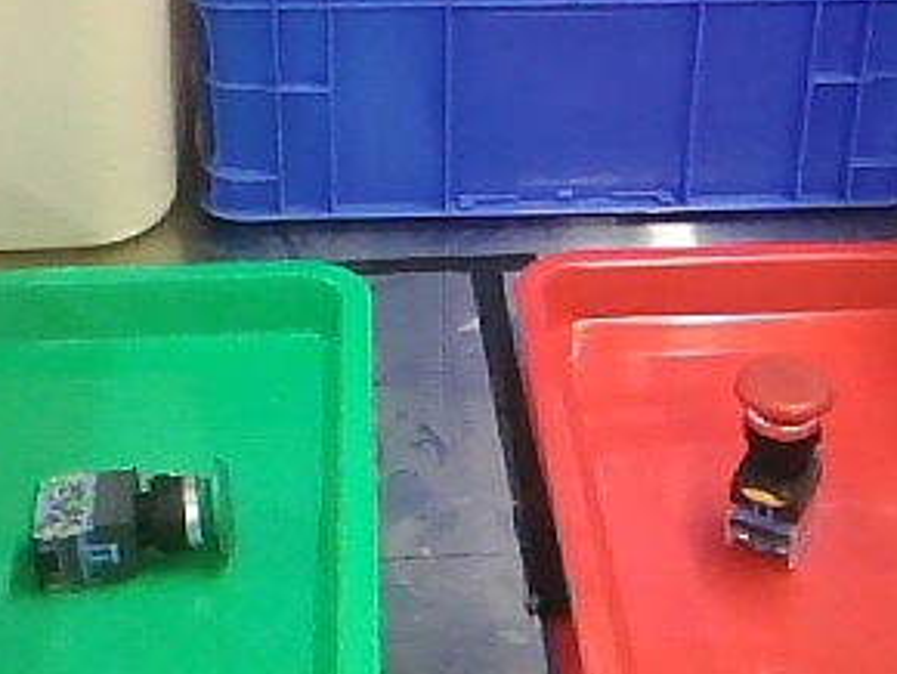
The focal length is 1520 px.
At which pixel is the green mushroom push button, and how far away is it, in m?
(85, 524), 0.606 m
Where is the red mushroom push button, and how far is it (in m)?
(784, 400), 0.596 m
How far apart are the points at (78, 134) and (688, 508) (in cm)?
37.0
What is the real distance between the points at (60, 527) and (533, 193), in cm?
35.3
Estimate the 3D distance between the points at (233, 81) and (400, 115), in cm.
9.4
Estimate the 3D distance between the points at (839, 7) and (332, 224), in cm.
30.5
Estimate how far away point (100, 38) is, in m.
0.776
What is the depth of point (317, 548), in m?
0.629
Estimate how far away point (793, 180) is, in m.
0.870
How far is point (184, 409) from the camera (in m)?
0.715
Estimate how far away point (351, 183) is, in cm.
86.0
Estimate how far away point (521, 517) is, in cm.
65.2
